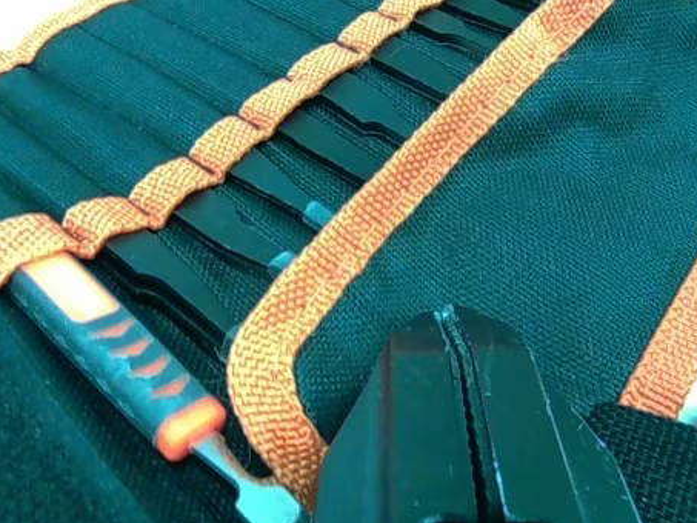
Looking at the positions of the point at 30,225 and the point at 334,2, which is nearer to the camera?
the point at 30,225

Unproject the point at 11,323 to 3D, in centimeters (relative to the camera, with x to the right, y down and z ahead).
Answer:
(-5.4, 1.0, 10.0)

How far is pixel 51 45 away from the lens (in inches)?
6.01

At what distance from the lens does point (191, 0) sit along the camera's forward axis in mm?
163

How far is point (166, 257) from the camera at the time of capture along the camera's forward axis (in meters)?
0.110

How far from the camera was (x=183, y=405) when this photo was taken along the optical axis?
91 millimetres

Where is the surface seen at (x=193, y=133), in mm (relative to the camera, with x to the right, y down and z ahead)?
(-33, -27, 130)

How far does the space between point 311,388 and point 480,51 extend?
9.6cm

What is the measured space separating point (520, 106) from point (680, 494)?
7.5 centimetres

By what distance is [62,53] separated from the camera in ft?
0.493

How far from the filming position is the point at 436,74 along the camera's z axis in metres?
0.140

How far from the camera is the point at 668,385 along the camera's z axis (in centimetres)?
9.7

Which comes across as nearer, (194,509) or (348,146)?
(194,509)

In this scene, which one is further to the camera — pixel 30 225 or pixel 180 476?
pixel 30 225

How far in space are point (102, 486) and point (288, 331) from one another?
0.033 meters

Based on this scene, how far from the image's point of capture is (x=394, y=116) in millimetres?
133

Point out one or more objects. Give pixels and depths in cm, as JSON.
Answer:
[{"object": "orange-and-grey handle", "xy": [99, 342], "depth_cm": 9.7}]

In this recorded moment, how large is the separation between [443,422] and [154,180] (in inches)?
3.23
